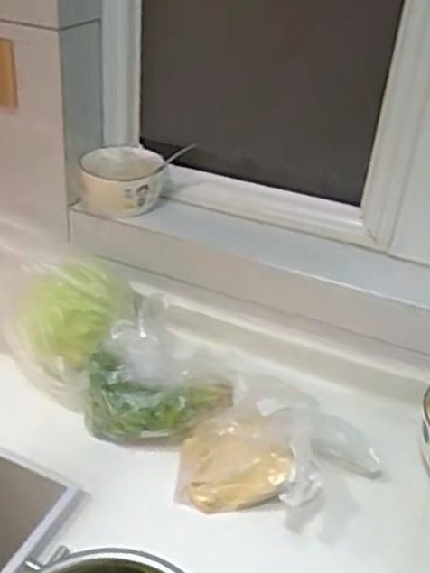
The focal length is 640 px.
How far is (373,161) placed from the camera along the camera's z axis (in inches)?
32.35

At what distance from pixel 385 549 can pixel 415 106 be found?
0.485 m

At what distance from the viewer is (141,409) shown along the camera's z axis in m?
0.701

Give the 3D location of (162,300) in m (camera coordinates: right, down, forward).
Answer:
(-0.065, 0.018, 0.795)

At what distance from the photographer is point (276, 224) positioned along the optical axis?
0.895 m

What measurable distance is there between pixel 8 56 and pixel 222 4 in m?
0.311

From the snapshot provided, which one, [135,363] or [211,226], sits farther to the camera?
[211,226]

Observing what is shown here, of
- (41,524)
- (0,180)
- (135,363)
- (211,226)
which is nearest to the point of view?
(41,524)

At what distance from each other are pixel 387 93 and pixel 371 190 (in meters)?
0.123

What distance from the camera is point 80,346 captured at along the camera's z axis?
2.521ft

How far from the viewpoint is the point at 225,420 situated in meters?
0.683

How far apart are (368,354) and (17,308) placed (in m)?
0.444

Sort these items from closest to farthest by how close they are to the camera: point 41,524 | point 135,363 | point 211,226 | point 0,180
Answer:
point 41,524 → point 135,363 → point 211,226 → point 0,180

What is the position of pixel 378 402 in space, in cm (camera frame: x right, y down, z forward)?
(19.9, 14.1, 80.1)

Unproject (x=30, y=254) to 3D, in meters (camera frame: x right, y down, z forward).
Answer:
(-0.230, -0.039, 0.792)

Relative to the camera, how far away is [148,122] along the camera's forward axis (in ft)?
3.007

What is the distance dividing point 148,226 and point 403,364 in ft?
1.245

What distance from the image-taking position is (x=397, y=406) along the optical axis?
2.585 feet

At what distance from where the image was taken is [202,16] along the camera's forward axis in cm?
87.9

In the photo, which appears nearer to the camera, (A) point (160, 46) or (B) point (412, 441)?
(B) point (412, 441)

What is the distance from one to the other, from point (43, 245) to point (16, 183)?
2.744 ft

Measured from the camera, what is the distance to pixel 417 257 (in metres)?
0.819
